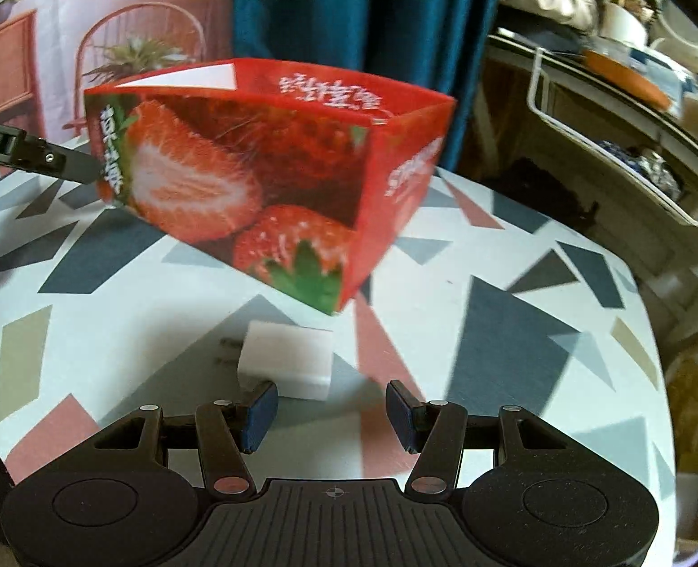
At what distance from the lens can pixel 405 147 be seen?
191 mm

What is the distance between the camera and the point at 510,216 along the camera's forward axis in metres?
0.411

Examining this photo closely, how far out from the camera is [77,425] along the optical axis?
0.125m

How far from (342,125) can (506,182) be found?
29.94 inches

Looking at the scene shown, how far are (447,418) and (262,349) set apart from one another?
88mm

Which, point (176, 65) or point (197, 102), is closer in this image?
point (197, 102)

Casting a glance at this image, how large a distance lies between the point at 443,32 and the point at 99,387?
57.9 centimetres

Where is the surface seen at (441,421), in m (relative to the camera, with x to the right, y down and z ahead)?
(0.025, 0.037, 0.083)

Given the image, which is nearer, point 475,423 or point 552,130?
point 475,423

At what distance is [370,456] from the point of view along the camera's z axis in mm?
152

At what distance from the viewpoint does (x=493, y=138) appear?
792mm

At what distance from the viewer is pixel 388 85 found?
0.315m

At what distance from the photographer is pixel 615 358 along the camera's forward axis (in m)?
0.239

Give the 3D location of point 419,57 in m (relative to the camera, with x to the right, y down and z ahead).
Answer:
(0.110, -0.344, 0.417)

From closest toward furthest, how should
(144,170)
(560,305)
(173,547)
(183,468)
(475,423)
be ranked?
(173,547) → (475,423) → (183,468) → (144,170) → (560,305)

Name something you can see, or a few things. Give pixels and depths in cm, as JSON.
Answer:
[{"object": "tabletop", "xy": [503, 336], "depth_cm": 23.3}, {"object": "red box", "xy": [267, 175], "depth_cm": 17.6}]

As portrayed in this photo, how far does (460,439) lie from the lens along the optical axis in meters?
0.073

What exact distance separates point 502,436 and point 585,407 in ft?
0.643
